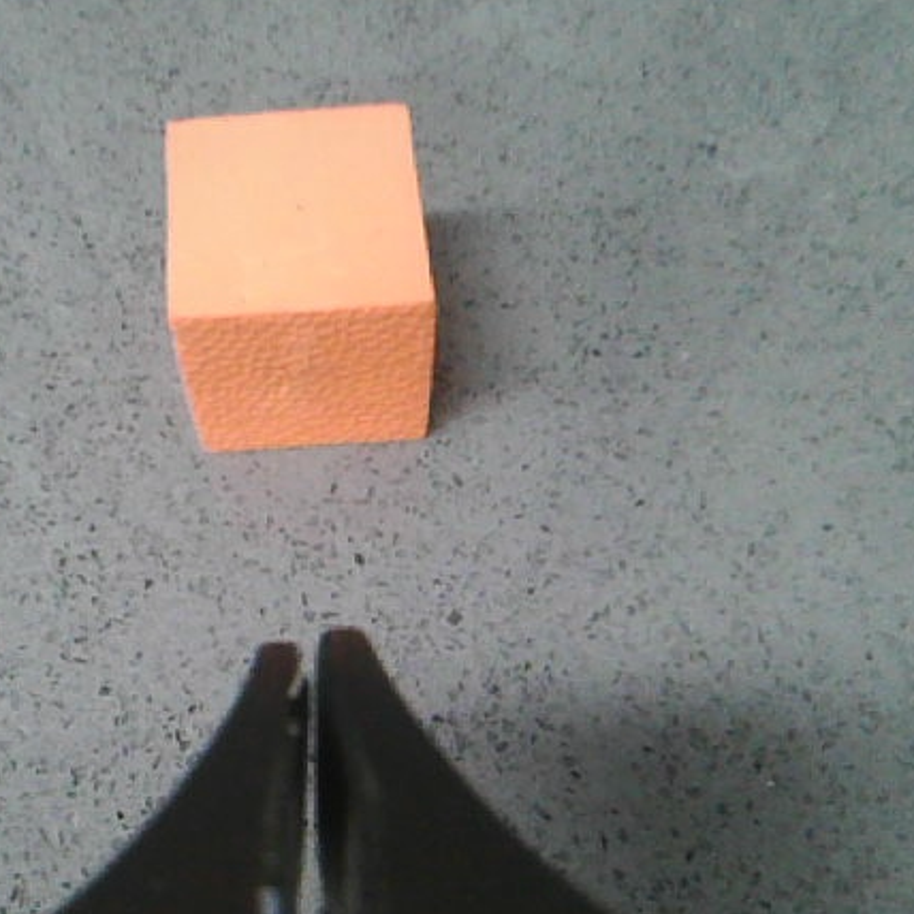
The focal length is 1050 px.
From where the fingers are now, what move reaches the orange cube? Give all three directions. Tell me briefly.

0 inches to the left, 1 inch up and 5 inches forward.

